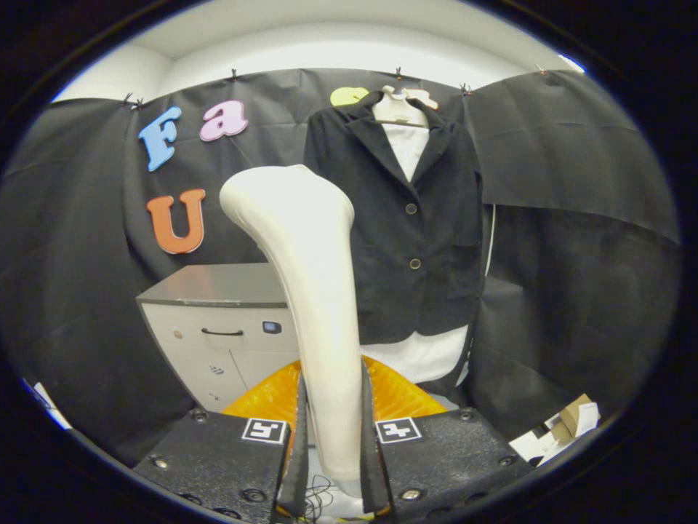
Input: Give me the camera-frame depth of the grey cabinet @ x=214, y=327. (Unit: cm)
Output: 46.8 cm
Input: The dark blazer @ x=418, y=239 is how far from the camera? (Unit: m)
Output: 0.471 m
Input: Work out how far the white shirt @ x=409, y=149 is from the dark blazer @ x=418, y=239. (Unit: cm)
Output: 22.9 cm
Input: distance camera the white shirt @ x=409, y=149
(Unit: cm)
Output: 44.3 cm
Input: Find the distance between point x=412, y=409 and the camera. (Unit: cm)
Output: 7.5 cm
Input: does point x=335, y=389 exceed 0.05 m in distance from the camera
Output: yes
